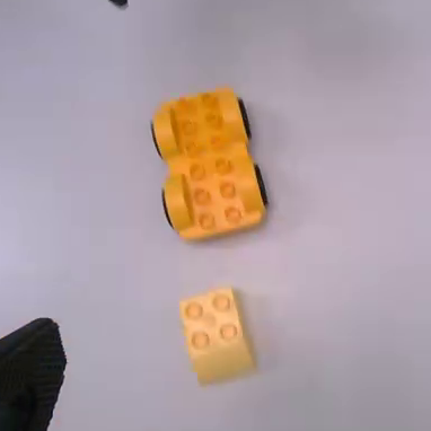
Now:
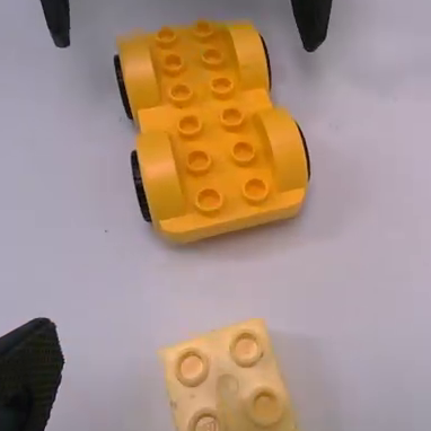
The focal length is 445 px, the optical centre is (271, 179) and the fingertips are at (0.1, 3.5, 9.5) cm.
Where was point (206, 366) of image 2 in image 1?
[201, 310]
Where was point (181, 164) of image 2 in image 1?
[189, 196]
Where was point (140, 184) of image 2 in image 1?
[166, 210]
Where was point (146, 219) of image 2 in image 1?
[171, 227]
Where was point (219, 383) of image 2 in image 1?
[207, 319]
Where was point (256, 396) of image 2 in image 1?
[225, 327]
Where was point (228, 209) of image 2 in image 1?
[216, 225]
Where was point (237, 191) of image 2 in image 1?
[221, 215]
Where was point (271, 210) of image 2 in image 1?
[242, 224]
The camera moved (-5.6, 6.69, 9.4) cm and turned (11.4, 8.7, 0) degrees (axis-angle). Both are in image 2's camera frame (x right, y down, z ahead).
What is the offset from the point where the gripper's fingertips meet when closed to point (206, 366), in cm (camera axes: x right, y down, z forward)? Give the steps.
Same point in image 1: (201, 310)
Lens distortion: small
Without the rotation = (201, 310) rotated by (-11.4, -8.7, 0) degrees = (120, 421)
Parallax in x = 120 - 206 = -86 px
Pixels from centre = 120 - 271 = -151 px
Depth = (focal length * move right - pixels from centre * move ahead) / parallax = (445 * (-5.6) - (-151) * 9.4) / (-86) = (-2492 - (-1419.4)) / (-86) = -1072.6 / (-86) = 12.5 cm
Right of the camera = (x - centre x) * depth / focal length = (206 - 271) * 12.5 / 445 = -1.8 cm
Down from the camera = (y - centre y) * depth / focal length = (366 - 179) * 12.5 / 445 = 5.3 cm
Offset = (right, down, depth) - fingertips = (-1.8, 5.3, 12.5) - (0.1, 3.5, 9.5) = (-1.9, 1.8, 3.0) cm
Would closing now pinch that exact spot? no
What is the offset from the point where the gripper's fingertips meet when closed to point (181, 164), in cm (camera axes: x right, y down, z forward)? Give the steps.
Same point in image 1: (189, 196)
Lens distortion: small
Without the rotation = (189, 196) rotated by (-11.4, -8.7, 0) degrees = (113, 289)
Parallax in y = 289 - 164 = 125 px
Pixels from centre = 289 - 179 = 110 px
Depth = (focal length * move down - pixels from centre * move ahead) / parallax = (445 * 6.69 - 110 * 9.4) / 125 = (2977.05 - 1034) / 125 = 1943.05 / 125 = 15.5 cm
Right of the camera = (x - centre x) * depth / focal length = (181 - 271) * 15.5 / 445 = -3.1 cm
Down from the camera = (y - centre y) * depth / focal length = (164 - 179) * 15.5 / 445 = -0.5 cm
Offset = (right, down, depth) - fingertips = (-3.1, -0.5, 15.5) - (0.1, 3.5, 9.5) = (-3.2, -4.0, 6.0) cm
Would closing now pinch that exact spot? no
